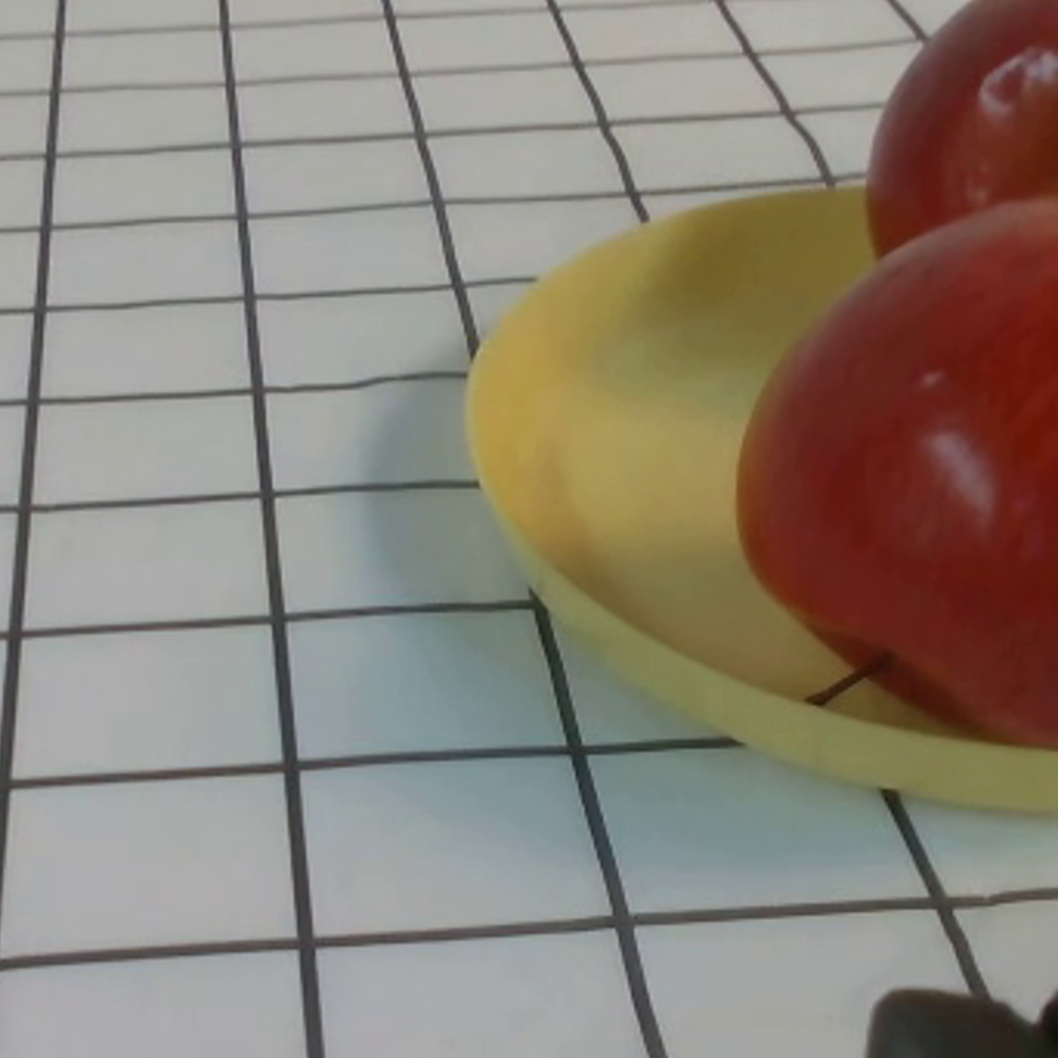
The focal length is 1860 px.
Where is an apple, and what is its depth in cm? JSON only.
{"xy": [1016, 465], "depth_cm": 24.7}
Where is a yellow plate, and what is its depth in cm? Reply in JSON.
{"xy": [617, 385], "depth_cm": 37.5}
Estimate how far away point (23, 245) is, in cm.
43.4
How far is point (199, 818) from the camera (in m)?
0.294
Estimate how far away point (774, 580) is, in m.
0.282
